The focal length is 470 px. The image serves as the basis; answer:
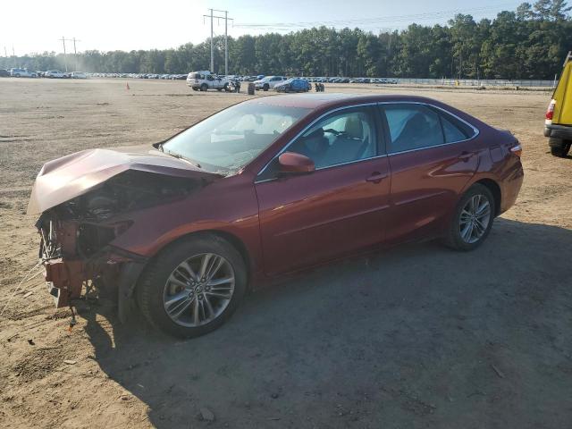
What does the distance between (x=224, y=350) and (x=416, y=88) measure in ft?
236

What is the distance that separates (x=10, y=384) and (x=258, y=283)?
1.77m

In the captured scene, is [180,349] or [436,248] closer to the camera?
[180,349]

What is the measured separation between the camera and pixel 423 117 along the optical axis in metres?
4.76

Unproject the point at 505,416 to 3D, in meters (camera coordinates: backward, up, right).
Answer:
(-2.71, -1.15, 1.25)

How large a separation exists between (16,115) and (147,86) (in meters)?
42.6

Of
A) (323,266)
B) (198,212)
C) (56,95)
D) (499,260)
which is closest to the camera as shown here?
(198,212)

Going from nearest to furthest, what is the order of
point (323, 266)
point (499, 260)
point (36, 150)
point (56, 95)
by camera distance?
point (323, 266) → point (499, 260) → point (36, 150) → point (56, 95)

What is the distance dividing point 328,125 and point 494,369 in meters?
2.28

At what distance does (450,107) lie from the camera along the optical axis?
5.10m

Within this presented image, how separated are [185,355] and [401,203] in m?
2.37

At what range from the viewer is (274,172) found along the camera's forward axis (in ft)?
12.1

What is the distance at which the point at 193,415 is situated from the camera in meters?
2.70

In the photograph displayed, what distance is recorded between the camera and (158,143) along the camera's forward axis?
4.86 metres

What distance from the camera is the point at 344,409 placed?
2744mm

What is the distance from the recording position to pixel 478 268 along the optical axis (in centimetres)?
473

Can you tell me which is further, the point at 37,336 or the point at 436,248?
the point at 436,248

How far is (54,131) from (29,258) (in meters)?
11.0

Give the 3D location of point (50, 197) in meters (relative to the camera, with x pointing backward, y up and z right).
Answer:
(-3.30, 0.12, -1.64)

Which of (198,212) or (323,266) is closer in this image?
(198,212)

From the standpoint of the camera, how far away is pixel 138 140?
1266cm

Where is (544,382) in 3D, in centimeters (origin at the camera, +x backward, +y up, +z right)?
(-301, -107, 164)

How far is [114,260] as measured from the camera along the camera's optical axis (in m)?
3.11
